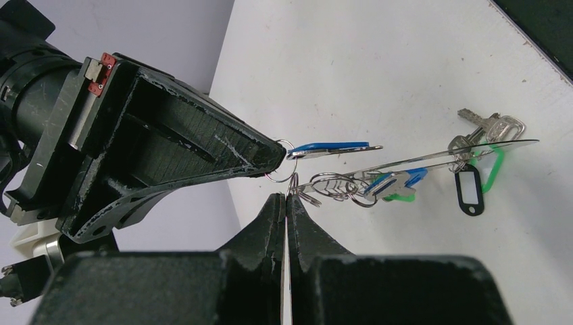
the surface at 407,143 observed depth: 324 millimeters
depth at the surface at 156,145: 162 millimeters
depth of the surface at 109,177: 163 millimeters
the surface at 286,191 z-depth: 581 millimeters
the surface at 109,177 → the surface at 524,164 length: 293 millimeters
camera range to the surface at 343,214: 436 millimeters
